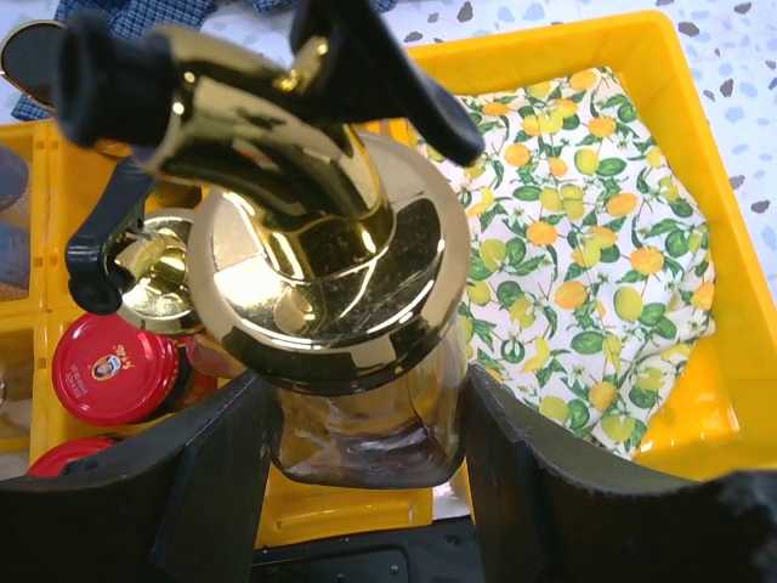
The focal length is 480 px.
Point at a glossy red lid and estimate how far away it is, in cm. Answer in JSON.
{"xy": [114, 371], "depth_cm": 25.0}
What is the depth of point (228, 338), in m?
0.090
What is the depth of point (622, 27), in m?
0.388
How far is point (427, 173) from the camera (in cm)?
9.6
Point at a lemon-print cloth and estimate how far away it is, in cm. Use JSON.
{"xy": [586, 304], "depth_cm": 35.3}
